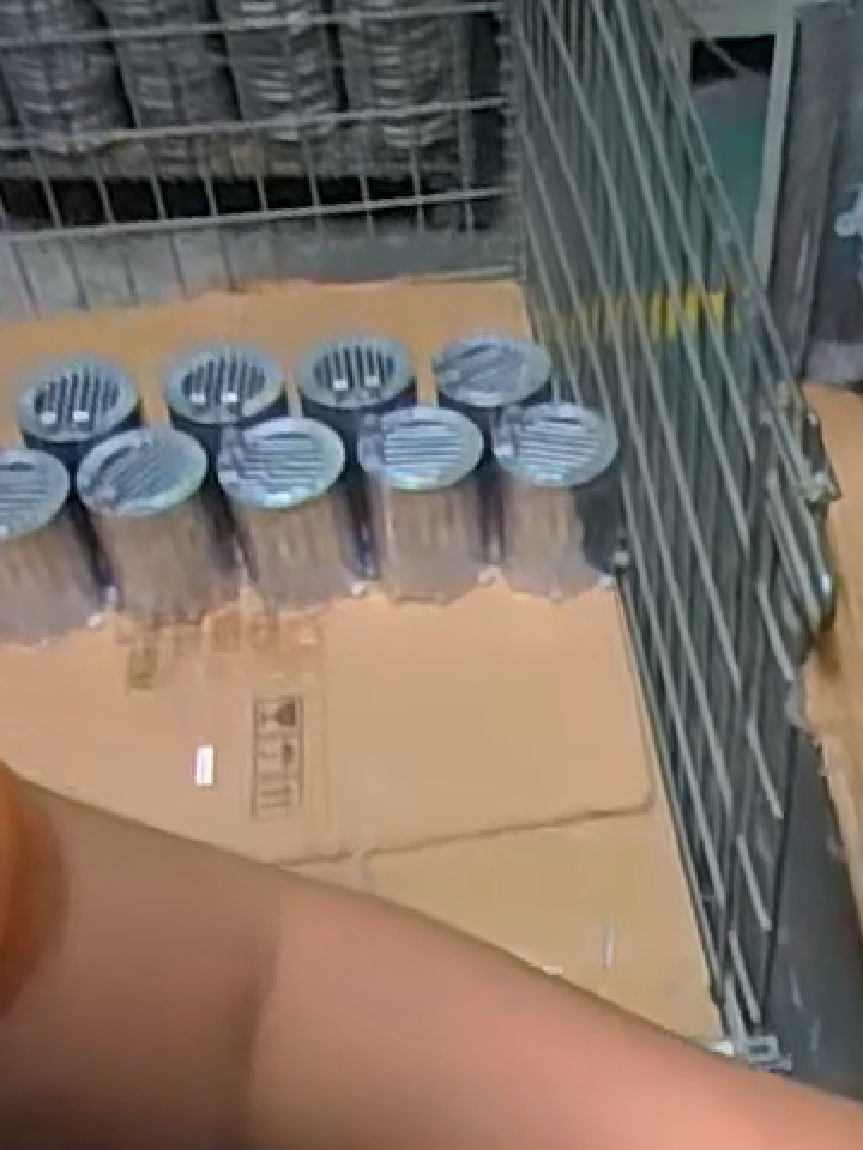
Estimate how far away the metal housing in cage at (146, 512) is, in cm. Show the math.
Edge pixels: (128, 430), (191, 623)
Actual size ≈ 15.0 cm
Size in the image = √((191 − 128)² + (623 − 430)²) = 203 px
Focal length ≈ 1510 px
Distance = focal length × actual size / size in the image = 1510 × 15.0 / 203 = 111.6 cm
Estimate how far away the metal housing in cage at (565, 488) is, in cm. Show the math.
Edge pixels: (554, 402), (562, 599)
Actual size ≈ 14.9 cm
Size in the image = √((562 − 554)² + (599 − 402)²) = 197 px
Distance = focal length × actual size / size in the image = 1510 × 14.9 / 197 = 114.2 cm
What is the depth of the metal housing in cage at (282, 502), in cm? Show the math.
Edge pixels: (268, 420), (325, 604)
Actual size ≈ 14.3 cm
Size in the image = √((325 − 268)² + (604 − 420)²) = 193 px
Distance = focal length × actual size / size in the image = 1510 × 14.3 / 193 = 111.9 cm
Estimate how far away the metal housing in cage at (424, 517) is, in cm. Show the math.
Edge pixels: (419, 404), (429, 603)
Actual size ≈ 14.9 cm
Size in the image = √((429 − 419)² + (603 − 404)²) = 199 px
Distance = focal length × actual size / size in the image = 1510 × 14.9 / 199 = 113.1 cm
